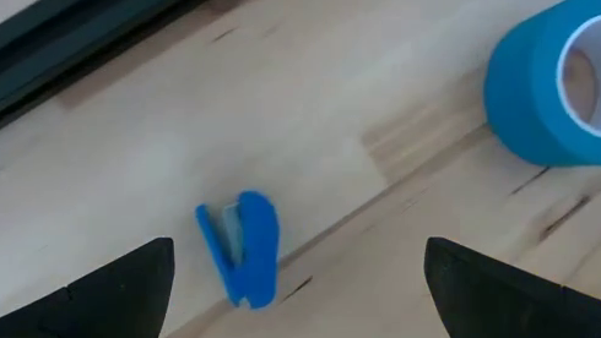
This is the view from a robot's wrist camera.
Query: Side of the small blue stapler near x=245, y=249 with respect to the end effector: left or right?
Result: Left.
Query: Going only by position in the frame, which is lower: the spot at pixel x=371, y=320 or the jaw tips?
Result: The spot at pixel x=371, y=320.
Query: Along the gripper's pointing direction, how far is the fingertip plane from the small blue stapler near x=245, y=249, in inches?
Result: 0.8in.
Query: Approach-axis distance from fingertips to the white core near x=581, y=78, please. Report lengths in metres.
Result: 0.068m.
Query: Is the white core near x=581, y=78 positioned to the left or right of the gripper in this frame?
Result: Right.
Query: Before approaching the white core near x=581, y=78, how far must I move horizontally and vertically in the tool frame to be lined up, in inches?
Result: 4.6in to the right; 1.6in up.
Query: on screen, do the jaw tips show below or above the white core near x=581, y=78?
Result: Below.
